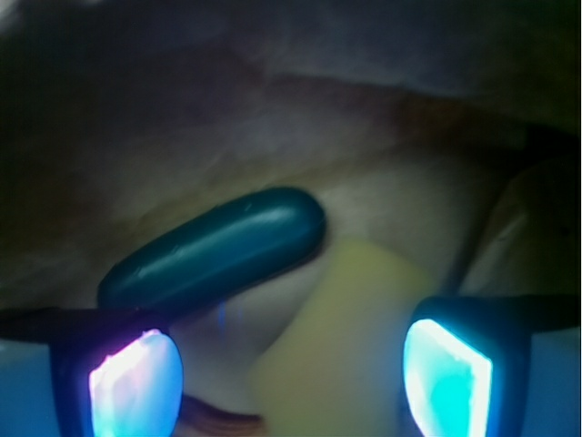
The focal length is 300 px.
Question: Quick check: how far is point (126, 286) from point (233, 131) in millimeters? No need to be exact.
Answer: About 54mm

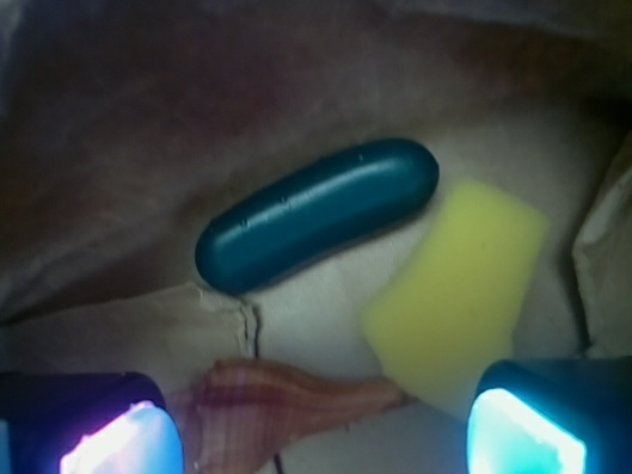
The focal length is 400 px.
Question: Quick check: how far is point (135, 332) from point (169, 124) in millimeters? No need to be exact.
Answer: About 70mm

